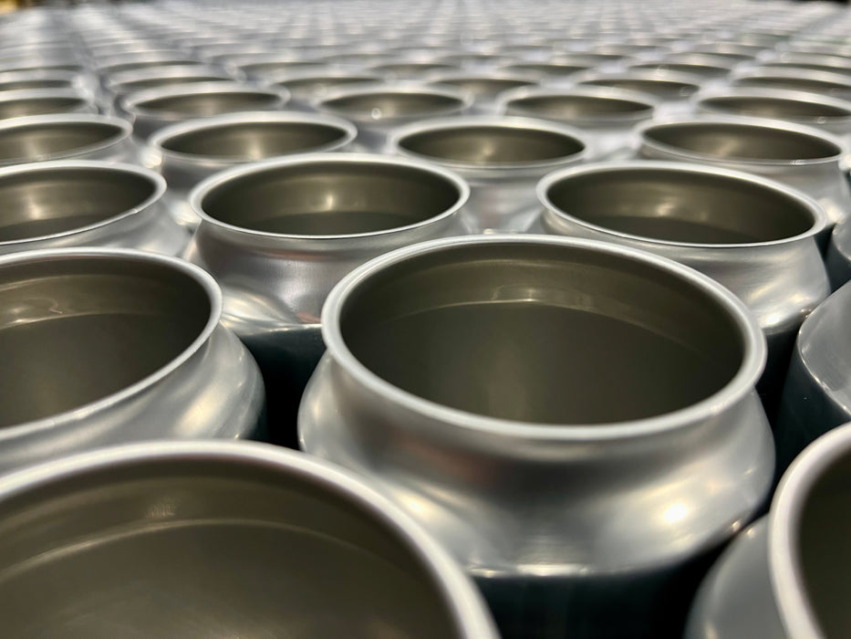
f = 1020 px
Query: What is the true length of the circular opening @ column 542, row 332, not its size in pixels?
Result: 0.051 meters
